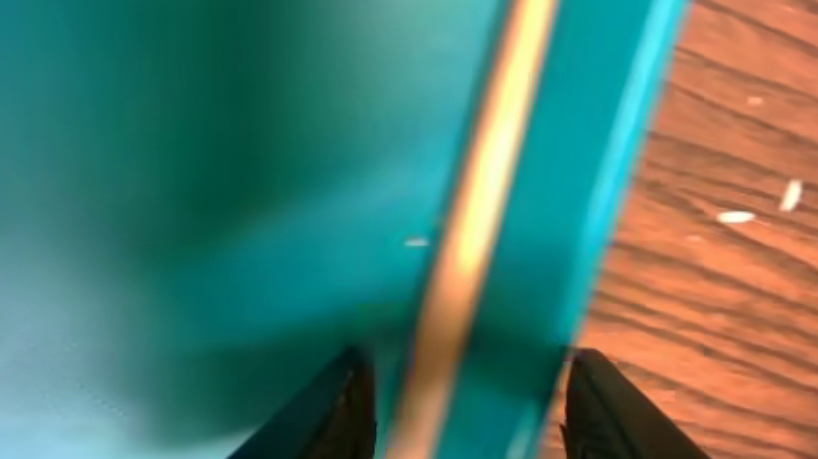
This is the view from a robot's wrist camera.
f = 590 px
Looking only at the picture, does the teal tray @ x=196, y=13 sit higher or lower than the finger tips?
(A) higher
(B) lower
A
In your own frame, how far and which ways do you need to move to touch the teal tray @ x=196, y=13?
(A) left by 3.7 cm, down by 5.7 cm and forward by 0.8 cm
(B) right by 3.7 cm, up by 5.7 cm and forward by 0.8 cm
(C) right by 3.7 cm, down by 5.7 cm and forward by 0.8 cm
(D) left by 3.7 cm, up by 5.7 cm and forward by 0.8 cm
D
